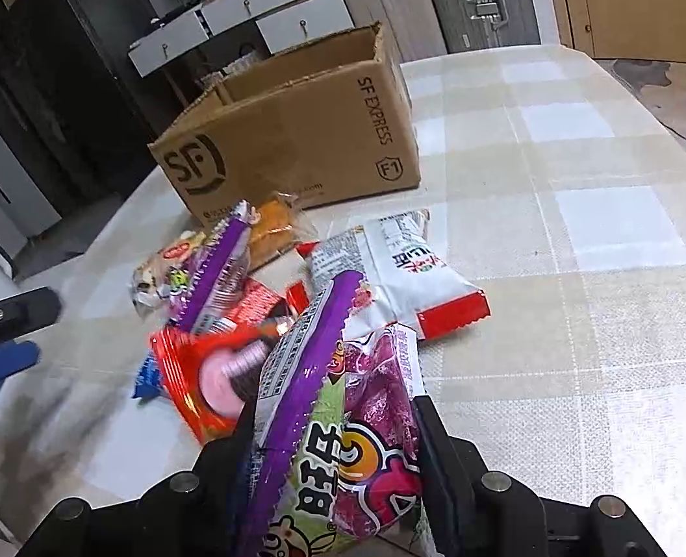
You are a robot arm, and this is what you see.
| the open cardboard box located at <293, 133> behind the red cookie packet located at <215, 372> (depth) (centimeters) | 12 |
| distance camera to point <286, 169> (centimeters) | 31 |
| depth at the purple candy bag located at <333, 463> (centimeters) | 10 |
| front-most of the white-and-red packet located at <410, 275>, point <560, 546> | point <560, 546> |
| which nearer point <230, 538> or the checked tablecloth located at <611, 314> | point <230, 538> |
| point <238, 472>/point <104, 176> farther from lens | point <104, 176> |
| larger camera distance point <42, 200> or point <622, 375> | point <42, 200> |
| point <238, 472> → the white-and-red packet located at <410, 275> length (centimeters) | 13 |
